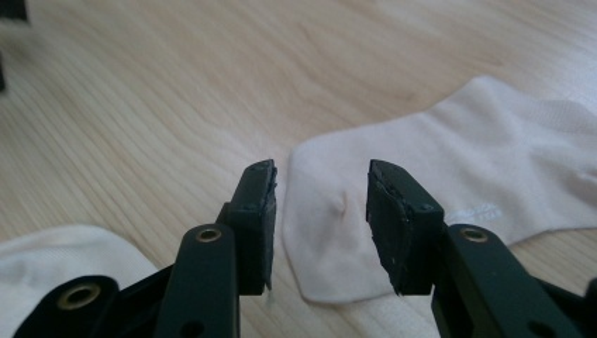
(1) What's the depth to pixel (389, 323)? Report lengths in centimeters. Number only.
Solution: 12.5
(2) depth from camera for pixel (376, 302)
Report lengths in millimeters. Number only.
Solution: 129
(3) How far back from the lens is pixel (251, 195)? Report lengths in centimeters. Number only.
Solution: 8.1
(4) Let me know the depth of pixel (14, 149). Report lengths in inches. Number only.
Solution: 6.8
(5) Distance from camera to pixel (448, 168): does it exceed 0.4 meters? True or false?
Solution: False.
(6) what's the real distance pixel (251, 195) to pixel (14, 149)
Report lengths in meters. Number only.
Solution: 0.176
